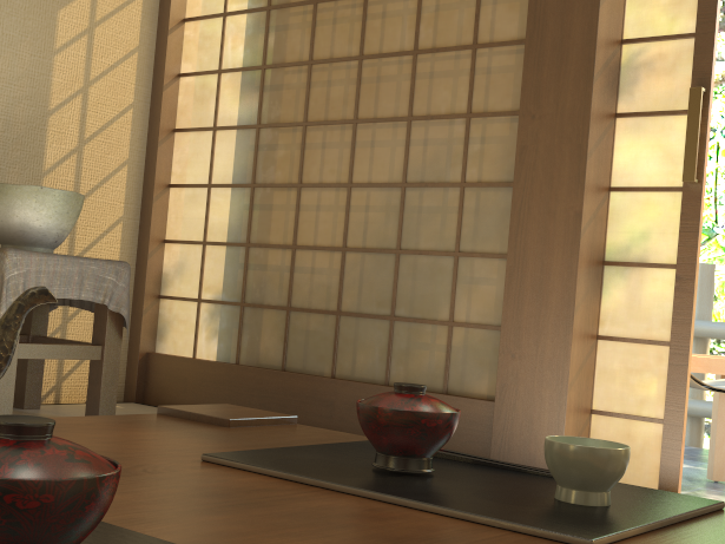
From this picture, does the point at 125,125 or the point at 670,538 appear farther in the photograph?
the point at 125,125

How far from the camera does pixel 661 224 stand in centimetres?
344

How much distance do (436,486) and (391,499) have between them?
8 cm

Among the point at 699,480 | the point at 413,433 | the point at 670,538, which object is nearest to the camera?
the point at 670,538

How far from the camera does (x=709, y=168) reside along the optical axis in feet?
29.9

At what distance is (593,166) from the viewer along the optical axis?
135 inches

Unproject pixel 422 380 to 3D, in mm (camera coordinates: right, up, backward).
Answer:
(218, -395, -3807)

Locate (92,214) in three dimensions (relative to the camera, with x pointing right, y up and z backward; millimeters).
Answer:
(-1153, 246, -4432)

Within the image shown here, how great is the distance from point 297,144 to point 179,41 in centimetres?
88

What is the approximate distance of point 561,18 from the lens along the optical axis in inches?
137

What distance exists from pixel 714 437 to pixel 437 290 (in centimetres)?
155

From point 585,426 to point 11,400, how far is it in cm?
190

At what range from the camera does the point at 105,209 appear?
4.49 metres

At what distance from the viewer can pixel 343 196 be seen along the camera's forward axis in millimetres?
4091

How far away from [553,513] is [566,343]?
2.59m

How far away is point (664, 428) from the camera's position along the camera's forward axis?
3370 millimetres

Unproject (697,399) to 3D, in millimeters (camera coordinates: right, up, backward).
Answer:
(1871, -713, -5904)

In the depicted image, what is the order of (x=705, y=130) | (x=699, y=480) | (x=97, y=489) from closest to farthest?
(x=97, y=489) → (x=705, y=130) → (x=699, y=480)

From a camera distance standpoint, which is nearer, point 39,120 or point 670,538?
point 670,538

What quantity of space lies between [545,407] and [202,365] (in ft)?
5.31

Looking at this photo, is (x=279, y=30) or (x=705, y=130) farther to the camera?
(x=279, y=30)

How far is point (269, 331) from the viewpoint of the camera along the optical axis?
168 inches

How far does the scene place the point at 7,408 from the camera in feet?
11.1
